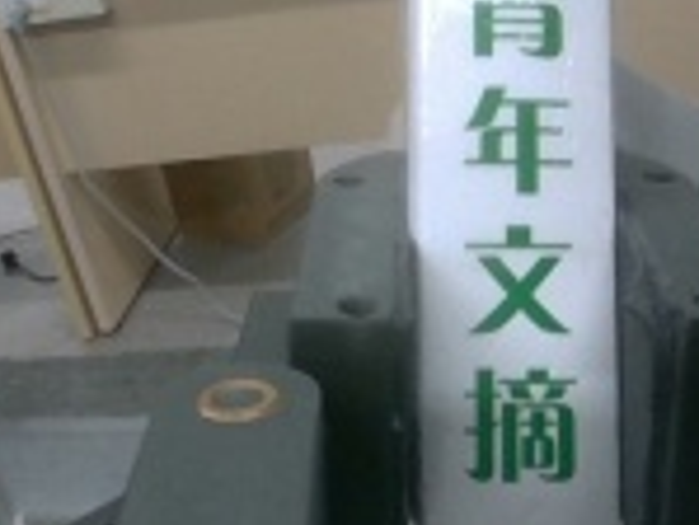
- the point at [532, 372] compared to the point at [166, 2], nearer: The point at [532, 372]
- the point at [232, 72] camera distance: 152 cm
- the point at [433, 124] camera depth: 9 cm
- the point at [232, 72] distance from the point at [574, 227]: 147 cm
